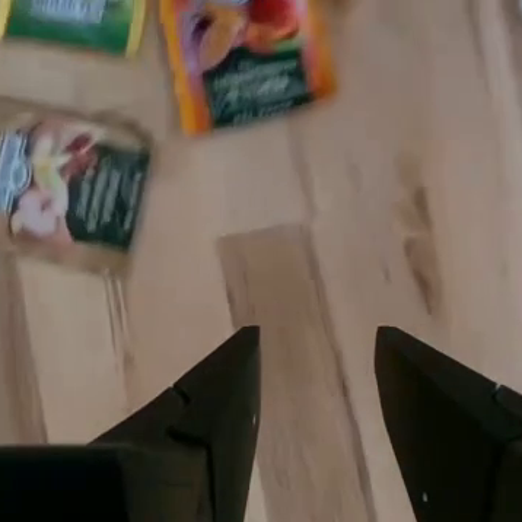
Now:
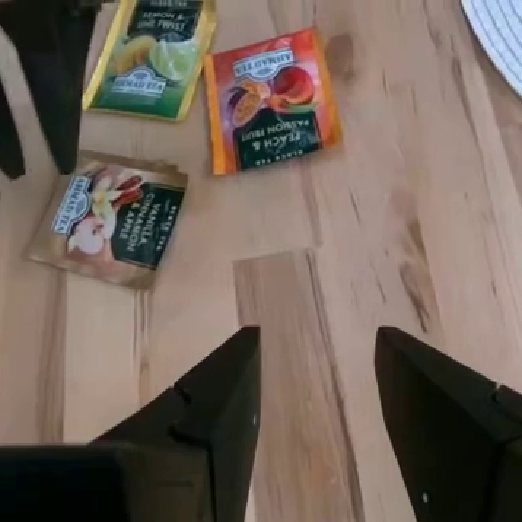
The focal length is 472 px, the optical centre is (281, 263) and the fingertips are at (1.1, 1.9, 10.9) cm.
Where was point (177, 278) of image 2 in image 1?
[153, 260]
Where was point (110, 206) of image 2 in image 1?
[57, 174]
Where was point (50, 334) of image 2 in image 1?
[9, 331]
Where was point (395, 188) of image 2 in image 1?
[398, 149]
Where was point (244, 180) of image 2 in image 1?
[220, 139]
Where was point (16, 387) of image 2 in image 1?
out of view
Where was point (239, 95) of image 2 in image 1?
[205, 25]
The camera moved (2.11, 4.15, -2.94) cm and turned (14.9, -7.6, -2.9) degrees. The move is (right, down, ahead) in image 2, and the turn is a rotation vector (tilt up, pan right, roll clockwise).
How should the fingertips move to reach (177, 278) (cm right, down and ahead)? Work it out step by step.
Same point in image 1: (153, 260)
Lens distortion: small
With the camera's turn undone = (153, 260) rotated by (-14.9, 7.6, 2.9) degrees = (213, 379)
Disparity in y = 379 - 278 = 101 px
Pixels from centre = 379 - 263 = 116 px
Depth = (focal length * move down - pixels from centre * move ahead) / disparity = (472 * 4.15 - 116 * (-2.94)) / 101 = (1958.8 - (-341.04)) / 101 = 2299.84 / 101 = 22.8 cm
Right of the camera = (x - centre x) * depth / focal length = (177 - 281) * 22.8 / 472 = -5.0 cm
Down from the camera = (y - centre y) * depth / focal length = (278 - 263) * 22.8 / 472 = 0.7 cm
Offset = (right, down, depth) - fingertips = (-5.0, 0.7, 22.8) - (1.1, 1.9, 10.9) = (-6.1, -1.2, 11.9) cm
Between the fingers? no
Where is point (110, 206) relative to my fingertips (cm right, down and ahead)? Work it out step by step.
Same point in image 1: (57, 174)
Lens distortion: small
With the camera's turn undone = (57, 174) rotated by (-14.9, 7.6, 2.9) degrees = (134, 290)
Disparity in y = 290 - 206 = 84 px
Pixels from centre = 290 - 263 = 27 px
Depth = (focal length * move down - pixels from centre * move ahead) / disparity = (472 * 4.15 - 27 * (-2.94)) / 84 = (1958.8 - (-79.38)) / 84 = 2038.18 / 84 = 24.3 cm
Right of the camera = (x - centre x) * depth / focal length = (110 - 281) * 24.3 / 472 = -8.8 cm
Down from the camera = (y - centre y) * depth / focal length = (206 - 263) * 24.3 / 472 = -2.9 cm
Offset = (right, down, depth) - fingertips = (-8.8, -2.9, 24.3) - (1.1, 1.9, 10.9) = (-9.9, -4.8, 13.4) cm
Between the fingers? no
